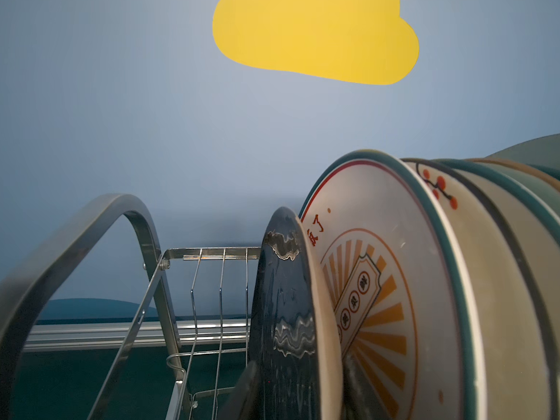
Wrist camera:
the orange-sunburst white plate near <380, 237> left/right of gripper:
right
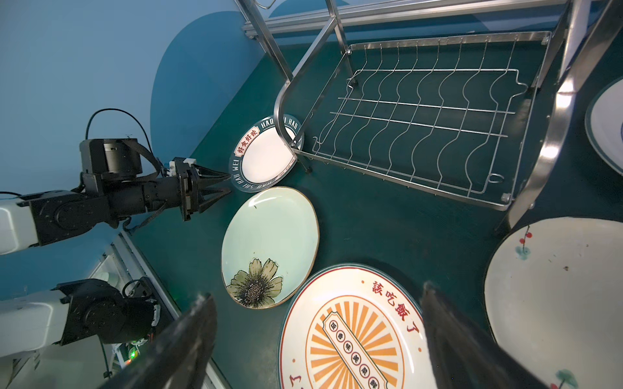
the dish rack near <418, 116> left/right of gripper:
right
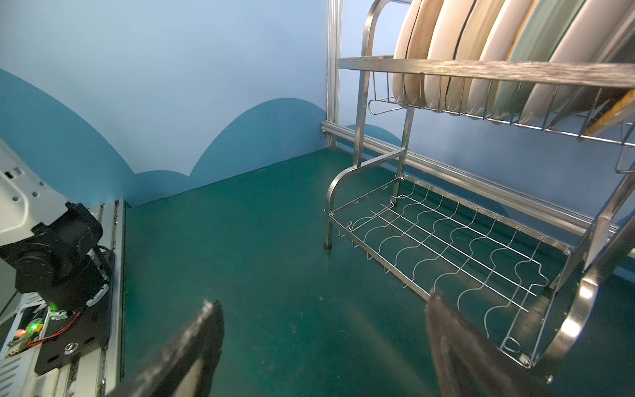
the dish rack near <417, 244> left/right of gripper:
right
